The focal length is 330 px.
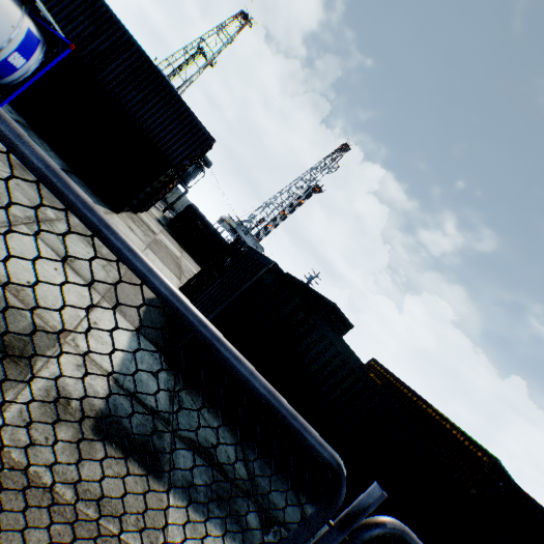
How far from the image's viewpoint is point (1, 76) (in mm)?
8201

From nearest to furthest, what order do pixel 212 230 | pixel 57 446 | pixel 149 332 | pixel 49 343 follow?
pixel 57 446, pixel 49 343, pixel 149 332, pixel 212 230

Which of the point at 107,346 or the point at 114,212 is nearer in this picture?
the point at 107,346

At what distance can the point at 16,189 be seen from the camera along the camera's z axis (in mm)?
6455

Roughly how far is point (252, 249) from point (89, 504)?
6.63 metres

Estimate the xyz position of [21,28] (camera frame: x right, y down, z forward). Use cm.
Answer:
(-610, -590, 748)

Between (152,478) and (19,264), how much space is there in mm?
3487

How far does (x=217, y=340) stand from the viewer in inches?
45.8

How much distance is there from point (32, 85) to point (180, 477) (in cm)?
1466

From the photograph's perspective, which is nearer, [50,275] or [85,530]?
[85,530]

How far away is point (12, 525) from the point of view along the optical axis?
7.49 ft

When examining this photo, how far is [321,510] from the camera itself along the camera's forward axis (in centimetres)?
145

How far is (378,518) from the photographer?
1.56 metres

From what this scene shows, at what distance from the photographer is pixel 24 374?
330cm

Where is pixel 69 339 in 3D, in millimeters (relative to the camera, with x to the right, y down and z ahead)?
(-2785, 912, 4407)

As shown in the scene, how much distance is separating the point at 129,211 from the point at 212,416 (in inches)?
511

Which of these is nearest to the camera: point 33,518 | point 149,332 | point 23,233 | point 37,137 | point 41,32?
point 23,233

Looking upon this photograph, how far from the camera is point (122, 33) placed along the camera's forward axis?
51.7 ft

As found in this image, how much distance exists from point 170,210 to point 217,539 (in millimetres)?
51609

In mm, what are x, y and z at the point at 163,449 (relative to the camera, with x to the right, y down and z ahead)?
(-1492, 2379, 4470)

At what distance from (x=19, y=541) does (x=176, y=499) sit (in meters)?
2.01

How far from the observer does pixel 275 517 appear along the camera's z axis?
19.3 feet

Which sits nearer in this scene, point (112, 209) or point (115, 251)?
point (115, 251)
